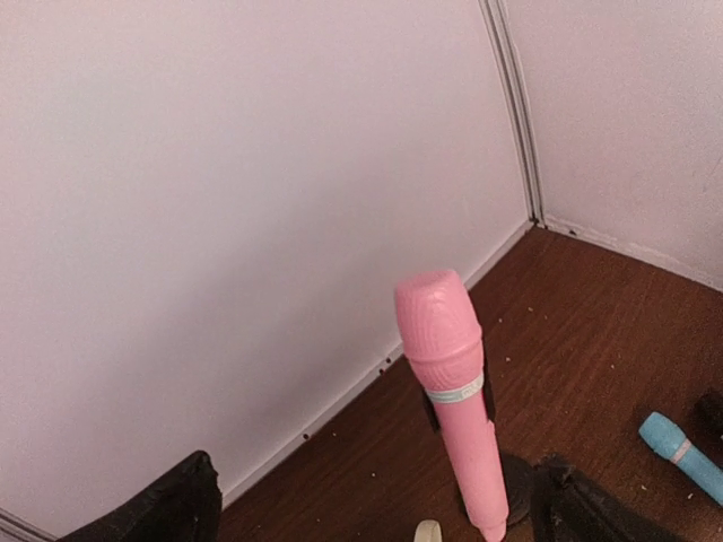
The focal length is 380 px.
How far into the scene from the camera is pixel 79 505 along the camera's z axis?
0.419 meters

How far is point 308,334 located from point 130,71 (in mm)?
448

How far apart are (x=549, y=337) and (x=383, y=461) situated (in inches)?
13.21

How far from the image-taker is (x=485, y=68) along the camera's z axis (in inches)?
24.38

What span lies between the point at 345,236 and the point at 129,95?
1.179 feet

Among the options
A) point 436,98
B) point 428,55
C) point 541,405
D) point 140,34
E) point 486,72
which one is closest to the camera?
point 140,34

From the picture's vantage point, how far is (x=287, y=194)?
49.4cm

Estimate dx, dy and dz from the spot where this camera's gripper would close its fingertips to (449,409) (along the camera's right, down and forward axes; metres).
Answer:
(0.043, 0.019, 0.113)

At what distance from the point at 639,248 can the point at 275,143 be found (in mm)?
703

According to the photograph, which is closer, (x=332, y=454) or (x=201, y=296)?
(x=201, y=296)

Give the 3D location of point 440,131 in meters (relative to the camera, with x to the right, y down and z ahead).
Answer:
(0.117, -0.257, 0.607)

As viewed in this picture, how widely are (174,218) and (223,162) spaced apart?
3.61 inches

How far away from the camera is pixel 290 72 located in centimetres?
43.7

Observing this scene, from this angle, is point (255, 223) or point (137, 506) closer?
point (137, 506)

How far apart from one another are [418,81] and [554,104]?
0.960ft

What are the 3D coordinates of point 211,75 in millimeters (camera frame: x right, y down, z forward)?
(-191, -248, 383)

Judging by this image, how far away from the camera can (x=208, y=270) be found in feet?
1.518

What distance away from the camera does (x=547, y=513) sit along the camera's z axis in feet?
0.259

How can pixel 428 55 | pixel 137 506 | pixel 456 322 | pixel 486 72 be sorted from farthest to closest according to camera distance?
1. pixel 486 72
2. pixel 428 55
3. pixel 456 322
4. pixel 137 506

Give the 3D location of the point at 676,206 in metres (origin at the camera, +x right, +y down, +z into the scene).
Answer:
(0.560, -0.140, 0.535)

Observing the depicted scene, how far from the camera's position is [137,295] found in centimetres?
41.6

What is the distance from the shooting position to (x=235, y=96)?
41.0cm

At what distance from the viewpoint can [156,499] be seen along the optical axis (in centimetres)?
6.5

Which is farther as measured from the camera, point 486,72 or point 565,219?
point 565,219

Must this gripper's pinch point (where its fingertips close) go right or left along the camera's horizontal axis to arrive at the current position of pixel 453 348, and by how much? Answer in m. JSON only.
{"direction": "right", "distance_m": 0.041}

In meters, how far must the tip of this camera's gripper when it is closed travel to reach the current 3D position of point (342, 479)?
0.511

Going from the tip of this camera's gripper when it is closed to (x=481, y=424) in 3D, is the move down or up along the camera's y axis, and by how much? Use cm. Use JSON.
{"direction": "down", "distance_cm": 3.2}
